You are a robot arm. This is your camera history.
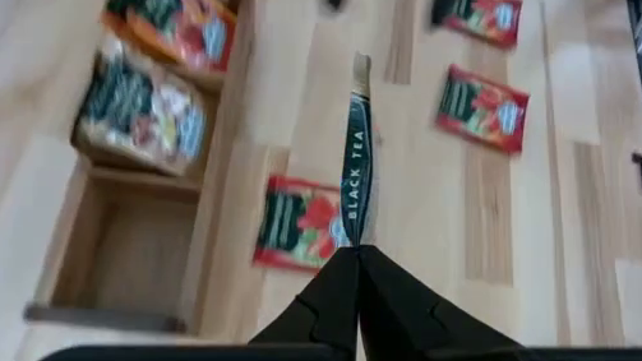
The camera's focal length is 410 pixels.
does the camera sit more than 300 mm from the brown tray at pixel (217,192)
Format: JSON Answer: {"value": false}
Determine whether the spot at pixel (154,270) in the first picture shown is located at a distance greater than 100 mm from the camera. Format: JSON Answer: {"value": true}
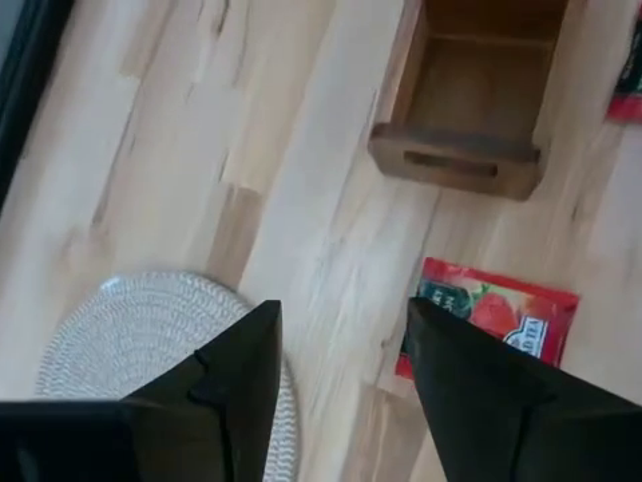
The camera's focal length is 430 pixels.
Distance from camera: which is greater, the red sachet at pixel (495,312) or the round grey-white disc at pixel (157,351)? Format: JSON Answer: {"value": "round grey-white disc"}
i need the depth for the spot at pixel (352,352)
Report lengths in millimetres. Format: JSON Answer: {"value_mm": 245}
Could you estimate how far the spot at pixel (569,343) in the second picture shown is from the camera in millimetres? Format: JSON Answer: {"value_mm": 215}
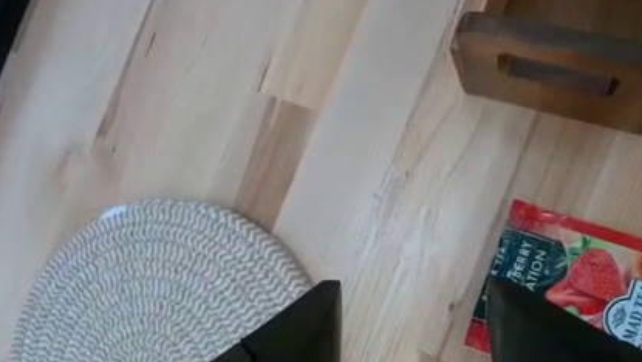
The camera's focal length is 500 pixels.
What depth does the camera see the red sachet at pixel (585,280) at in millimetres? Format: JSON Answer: {"value_mm": 190}
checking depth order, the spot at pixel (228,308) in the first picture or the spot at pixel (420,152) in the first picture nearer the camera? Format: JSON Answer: {"value": "spot at pixel (228,308) in the first picture"}
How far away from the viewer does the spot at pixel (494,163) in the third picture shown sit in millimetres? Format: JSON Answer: {"value_mm": 216}
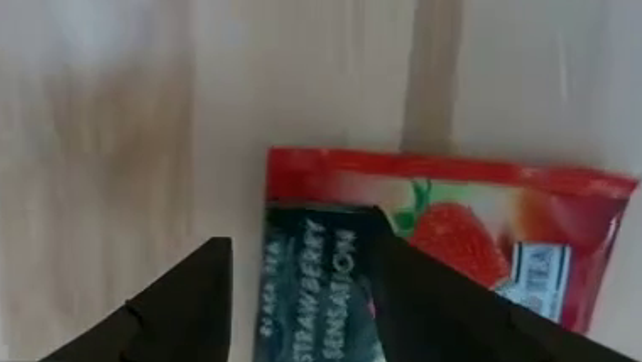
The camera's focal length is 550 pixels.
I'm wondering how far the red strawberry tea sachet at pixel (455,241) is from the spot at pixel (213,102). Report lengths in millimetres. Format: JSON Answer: {"value_mm": 59}
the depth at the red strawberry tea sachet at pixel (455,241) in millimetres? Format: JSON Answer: {"value_mm": 121}
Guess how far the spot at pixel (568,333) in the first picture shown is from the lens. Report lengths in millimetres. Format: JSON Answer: {"value_mm": 290}
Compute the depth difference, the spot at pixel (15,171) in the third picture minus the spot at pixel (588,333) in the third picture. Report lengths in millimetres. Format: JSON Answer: {"value_mm": 258}
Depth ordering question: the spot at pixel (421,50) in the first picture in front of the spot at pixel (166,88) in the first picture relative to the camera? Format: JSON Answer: {"value": false}
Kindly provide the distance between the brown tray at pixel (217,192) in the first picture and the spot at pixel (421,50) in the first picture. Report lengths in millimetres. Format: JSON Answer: {"value_mm": 227}
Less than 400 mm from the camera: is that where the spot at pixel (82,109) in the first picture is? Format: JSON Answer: {"value": true}
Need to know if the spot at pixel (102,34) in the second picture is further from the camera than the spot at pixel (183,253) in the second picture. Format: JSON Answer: {"value": true}
